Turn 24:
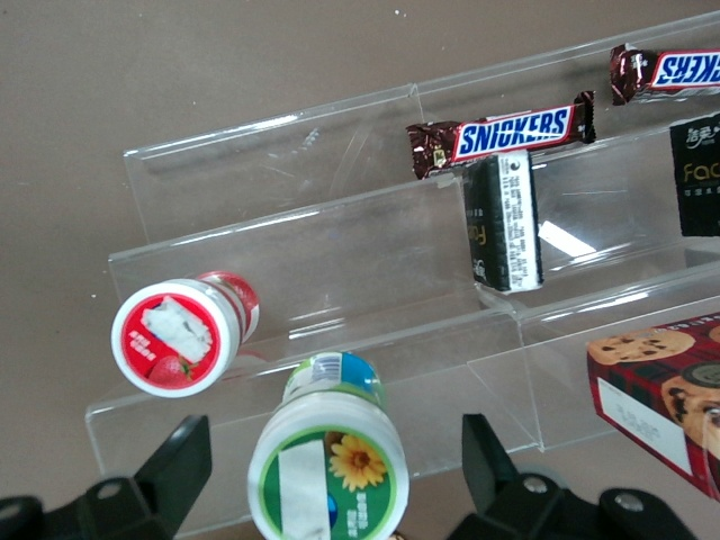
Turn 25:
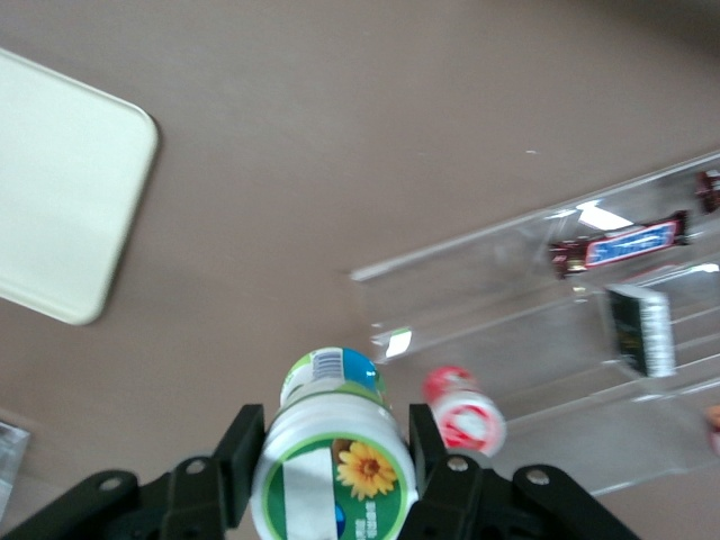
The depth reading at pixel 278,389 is 20.7 inches.
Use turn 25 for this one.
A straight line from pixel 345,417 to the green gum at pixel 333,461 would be 0.5 inches long.
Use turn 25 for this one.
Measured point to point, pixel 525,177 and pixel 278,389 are 15.1 inches apart.
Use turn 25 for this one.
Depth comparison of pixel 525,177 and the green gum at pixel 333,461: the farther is pixel 525,177.
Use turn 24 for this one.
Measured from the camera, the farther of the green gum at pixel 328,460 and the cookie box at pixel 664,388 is the cookie box.
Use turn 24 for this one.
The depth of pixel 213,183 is 14.2 inches.
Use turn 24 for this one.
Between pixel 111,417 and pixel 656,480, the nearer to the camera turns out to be pixel 111,417.
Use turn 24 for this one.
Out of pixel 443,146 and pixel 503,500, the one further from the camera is pixel 443,146.
